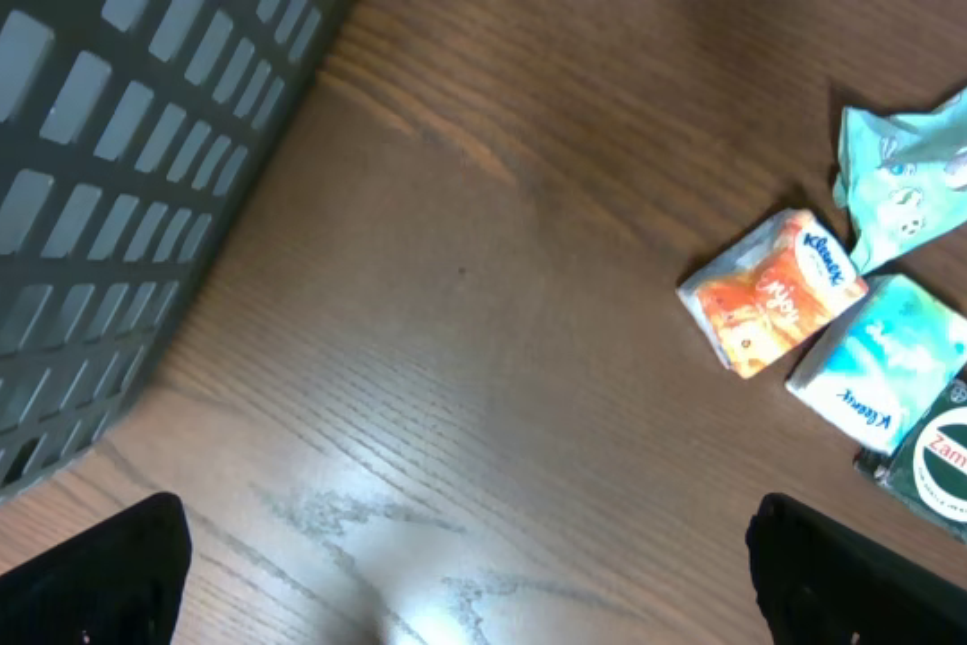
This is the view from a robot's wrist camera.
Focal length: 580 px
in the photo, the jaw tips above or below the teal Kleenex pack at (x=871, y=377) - below
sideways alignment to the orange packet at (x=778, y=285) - 0.15 metres right
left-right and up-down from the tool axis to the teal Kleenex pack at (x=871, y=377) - 0.19 metres right, 0.07 metres down
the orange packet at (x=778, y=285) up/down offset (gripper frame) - 0.03 metres down
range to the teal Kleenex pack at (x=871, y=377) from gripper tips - 0.26 metres
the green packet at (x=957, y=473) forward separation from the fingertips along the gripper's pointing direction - 0.15 metres
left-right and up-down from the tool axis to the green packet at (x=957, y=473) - 0.24 metres right, 0.11 metres down
